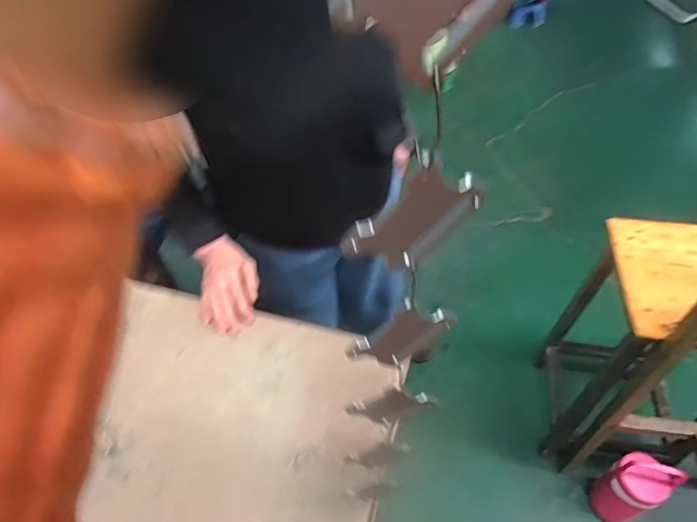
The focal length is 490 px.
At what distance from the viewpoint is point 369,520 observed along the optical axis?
21.28 inches

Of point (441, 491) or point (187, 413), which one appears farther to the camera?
point (441, 491)

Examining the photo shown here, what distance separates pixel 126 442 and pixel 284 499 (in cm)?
20.8

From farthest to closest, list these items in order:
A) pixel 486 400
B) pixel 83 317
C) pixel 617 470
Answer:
pixel 486 400 → pixel 617 470 → pixel 83 317

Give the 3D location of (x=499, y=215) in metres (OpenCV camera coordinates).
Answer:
(0.634, -0.194, 2.054)

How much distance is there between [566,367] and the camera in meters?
1.424

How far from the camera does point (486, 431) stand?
1369 mm

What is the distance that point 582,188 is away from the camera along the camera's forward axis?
69.56 inches

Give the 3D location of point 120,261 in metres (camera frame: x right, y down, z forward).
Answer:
(-0.037, 0.000, 0.079)

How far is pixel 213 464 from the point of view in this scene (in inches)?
23.10

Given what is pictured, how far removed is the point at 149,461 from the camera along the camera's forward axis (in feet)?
1.921

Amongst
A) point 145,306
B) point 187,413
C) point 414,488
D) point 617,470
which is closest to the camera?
point 187,413

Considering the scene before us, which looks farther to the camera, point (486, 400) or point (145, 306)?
point (486, 400)

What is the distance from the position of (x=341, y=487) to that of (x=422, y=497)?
830mm

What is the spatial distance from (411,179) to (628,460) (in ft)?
4.046

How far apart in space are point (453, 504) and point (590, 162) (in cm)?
121.0

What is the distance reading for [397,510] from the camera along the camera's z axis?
4.100ft

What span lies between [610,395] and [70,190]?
129.2cm

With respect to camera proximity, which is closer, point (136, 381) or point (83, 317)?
point (83, 317)

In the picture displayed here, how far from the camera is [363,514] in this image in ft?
1.779

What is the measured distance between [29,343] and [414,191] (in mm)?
135

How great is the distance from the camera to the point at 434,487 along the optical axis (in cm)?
129.5

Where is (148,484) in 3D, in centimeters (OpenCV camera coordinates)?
(-23.1, 25.8, 56.6)
